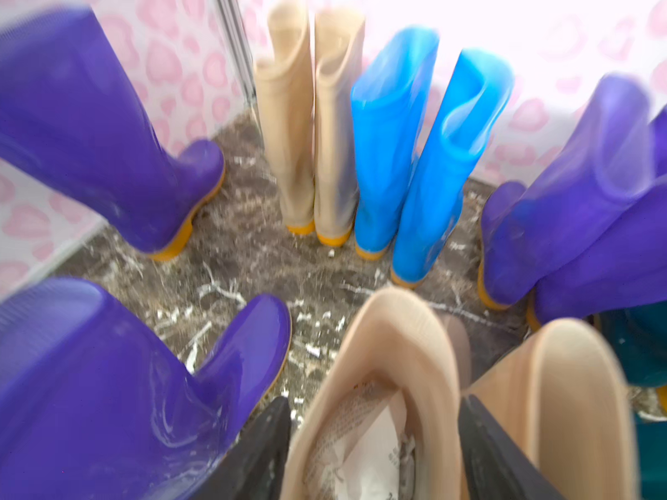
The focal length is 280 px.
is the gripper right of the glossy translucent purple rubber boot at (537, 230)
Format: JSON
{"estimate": false}
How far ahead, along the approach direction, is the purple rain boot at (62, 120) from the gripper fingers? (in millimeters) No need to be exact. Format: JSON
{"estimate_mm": 239}
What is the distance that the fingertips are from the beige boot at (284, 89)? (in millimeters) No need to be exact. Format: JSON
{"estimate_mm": 273}
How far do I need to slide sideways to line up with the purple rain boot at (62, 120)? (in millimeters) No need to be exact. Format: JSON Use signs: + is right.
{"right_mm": -312}
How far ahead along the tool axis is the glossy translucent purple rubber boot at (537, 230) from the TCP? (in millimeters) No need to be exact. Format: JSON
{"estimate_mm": 213}
